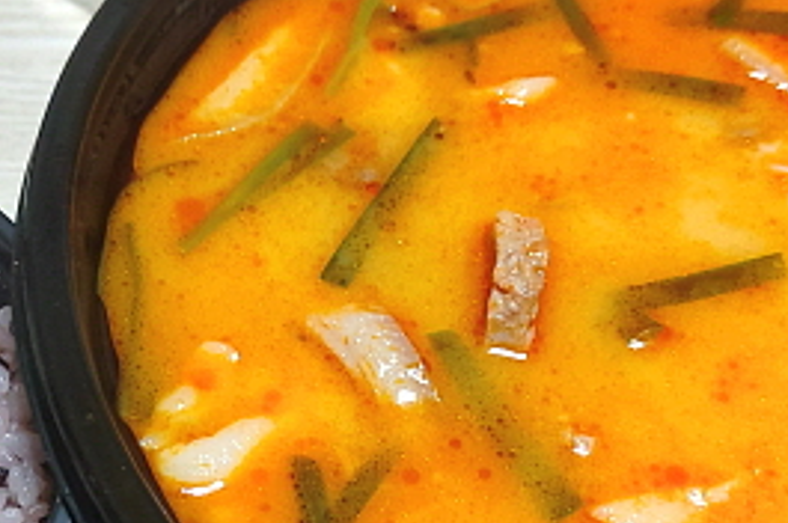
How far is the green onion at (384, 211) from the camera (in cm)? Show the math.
Edge pixels: (440, 119), (330, 284)
Physical size ~ 3.8 cm
Size in pixels = sqrt((440 - 330)**2 + (284 - 119)**2) = 198 px
Focal length ~ 1370 px
Distance from the camera = focal length * physical size / size in pixels = 1370 * 3.8 / 198 = 26.3 cm
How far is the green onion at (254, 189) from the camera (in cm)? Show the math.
Edge pixels: (182, 247), (350, 130)
Physical size ~ 3.9 cm
Size in pixels = sqrt((350 - 182)**2 + (247 - 130)**2) = 205 px
Distance from the camera = focal length * physical size / size in pixels = 1370 * 3.9 / 205 = 26.1 cm
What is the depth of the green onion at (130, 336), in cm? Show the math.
Edge pixels: (123, 222), (137, 424)
Physical size ~ 3.7 cm
Size in pixels = sqrt((137 - 123)**2 + (424 - 222)**2) = 202 px
Distance from the camera = focal length * physical size / size in pixels = 1370 * 3.7 / 202 = 25.1 cm
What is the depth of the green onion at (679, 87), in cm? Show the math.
Edge pixels: (614, 76), (743, 96)
Physical size ~ 2.6 cm
Size in pixels = sqrt((743 - 614)**2 + (96 - 76)**2) = 131 px
Distance from the camera = focal length * physical size / size in pixels = 1370 * 2.6 / 131 = 27.2 cm
